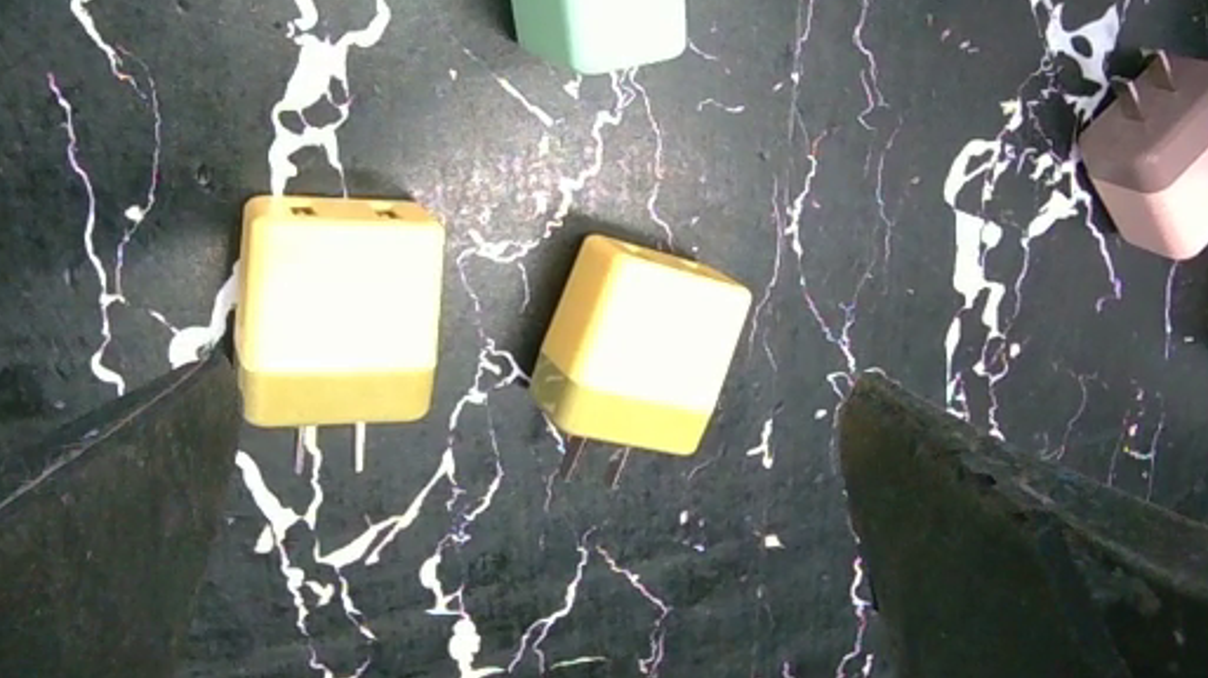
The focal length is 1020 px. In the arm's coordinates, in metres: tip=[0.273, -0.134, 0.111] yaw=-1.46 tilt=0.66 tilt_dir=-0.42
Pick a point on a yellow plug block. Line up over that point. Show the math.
Yellow plug block: pixel (340, 255)
Going straight down, the gripper lands at: (408, 239)
Offset right in the picture ≈ -0.014 m
Offset up in the picture ≈ -0.001 m
Picture right, in the arm's axes = (cos(yaw), sin(yaw)) = (cos(-1.46), sin(-1.46)) = (0.111, -0.994)
Picture up, in the arm's axes = (-sin(yaw), cos(yaw)) = (0.994, 0.111)
Move = offset right × picture right + offset up × picture up = -0.014 × (0.111, -0.994) + (-0.001) × (0.994, 0.111) = (-0.003, 0.014) m
Target = tip + move = (0.273, -0.134) + (-0.003, 0.014) = (0.270, -0.120) m
Distance to move = √((-0.003)² + 0.014²) = 0.014 m
Already lined up (within 0.02 m)? 0.014 < 0.02, so yes
